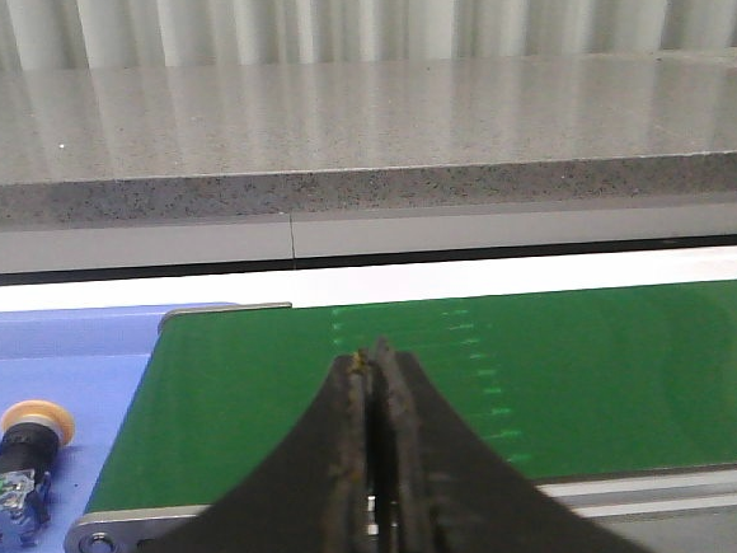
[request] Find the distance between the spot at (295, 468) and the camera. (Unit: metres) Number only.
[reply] 0.079
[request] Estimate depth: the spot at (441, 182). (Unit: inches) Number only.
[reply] 21.6
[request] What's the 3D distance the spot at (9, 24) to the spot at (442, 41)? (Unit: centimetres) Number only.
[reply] 71.4
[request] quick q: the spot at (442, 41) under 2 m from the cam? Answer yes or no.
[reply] yes
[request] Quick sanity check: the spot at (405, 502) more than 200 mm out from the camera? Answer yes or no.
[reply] no
